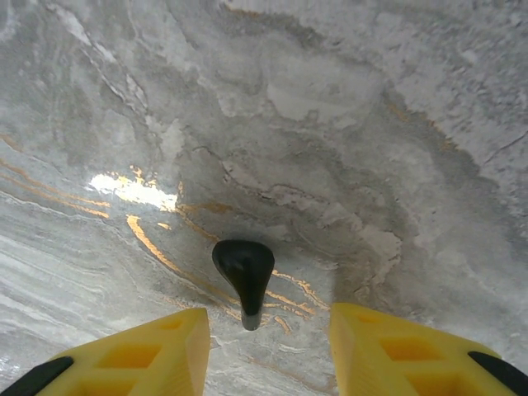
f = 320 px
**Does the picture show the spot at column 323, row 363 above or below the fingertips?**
below

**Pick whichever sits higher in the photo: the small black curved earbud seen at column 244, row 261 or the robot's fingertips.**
the small black curved earbud seen at column 244, row 261

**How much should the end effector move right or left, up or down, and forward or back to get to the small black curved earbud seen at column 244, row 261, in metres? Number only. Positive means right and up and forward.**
-0.006, 0.021, 0.000

